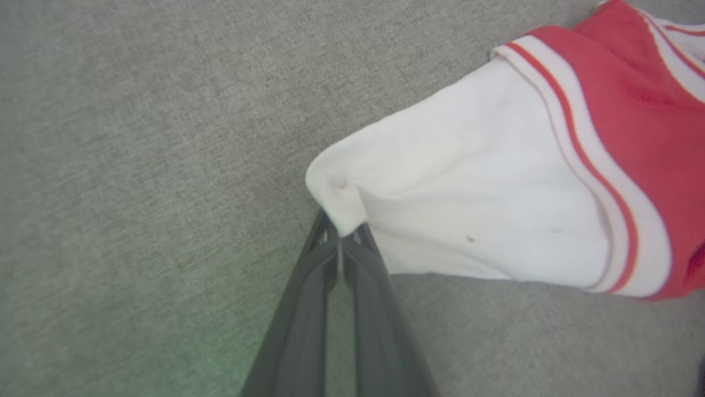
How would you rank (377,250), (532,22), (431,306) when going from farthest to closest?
(532,22)
(431,306)
(377,250)

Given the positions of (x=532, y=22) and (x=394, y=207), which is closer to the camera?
(x=394, y=207)

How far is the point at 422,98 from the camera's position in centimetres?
11.4

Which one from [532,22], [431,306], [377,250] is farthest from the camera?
[532,22]

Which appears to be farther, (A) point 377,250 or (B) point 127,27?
(B) point 127,27

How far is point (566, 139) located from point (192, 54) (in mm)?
156

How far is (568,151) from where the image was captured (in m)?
0.10

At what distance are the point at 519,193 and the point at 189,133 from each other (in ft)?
0.43

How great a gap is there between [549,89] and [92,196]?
0.18 metres

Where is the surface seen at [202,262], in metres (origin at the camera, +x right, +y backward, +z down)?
(-0.052, -0.096, 0.026)

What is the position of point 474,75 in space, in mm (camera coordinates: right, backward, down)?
(54, -116, -50)

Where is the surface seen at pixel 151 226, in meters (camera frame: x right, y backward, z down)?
(-0.072, -0.096, 0.013)

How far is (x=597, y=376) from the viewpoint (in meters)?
0.10

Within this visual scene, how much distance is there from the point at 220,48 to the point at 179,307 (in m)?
0.10

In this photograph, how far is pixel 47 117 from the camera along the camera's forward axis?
0.10 metres

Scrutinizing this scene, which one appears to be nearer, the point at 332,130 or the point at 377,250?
the point at 377,250

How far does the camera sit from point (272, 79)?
11.0 centimetres

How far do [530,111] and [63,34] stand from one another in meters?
0.20

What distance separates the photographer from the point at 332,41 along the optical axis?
115 millimetres

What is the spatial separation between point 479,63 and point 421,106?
37 mm

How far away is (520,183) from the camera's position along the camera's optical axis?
10.4 cm

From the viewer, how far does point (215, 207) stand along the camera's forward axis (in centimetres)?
9.9

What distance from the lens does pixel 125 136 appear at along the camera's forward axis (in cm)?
10.1
